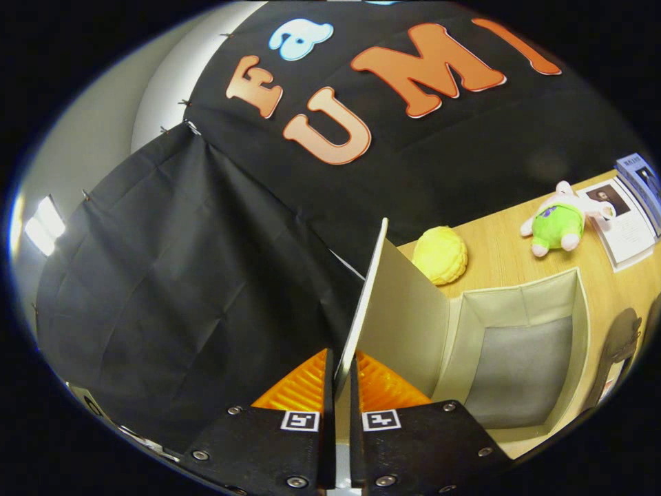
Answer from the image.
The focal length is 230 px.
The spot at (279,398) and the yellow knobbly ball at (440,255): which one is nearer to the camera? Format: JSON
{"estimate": "spot at (279,398)"}
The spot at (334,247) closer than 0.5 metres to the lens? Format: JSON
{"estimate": false}
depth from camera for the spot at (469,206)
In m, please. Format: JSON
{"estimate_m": 0.651}
